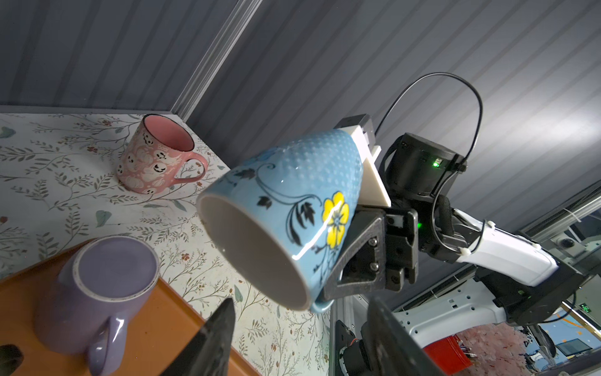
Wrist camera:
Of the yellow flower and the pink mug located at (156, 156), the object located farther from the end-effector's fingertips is the pink mug.
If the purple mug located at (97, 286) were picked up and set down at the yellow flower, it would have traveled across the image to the right.
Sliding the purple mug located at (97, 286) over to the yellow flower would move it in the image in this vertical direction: up.
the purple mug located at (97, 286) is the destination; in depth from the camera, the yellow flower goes farther
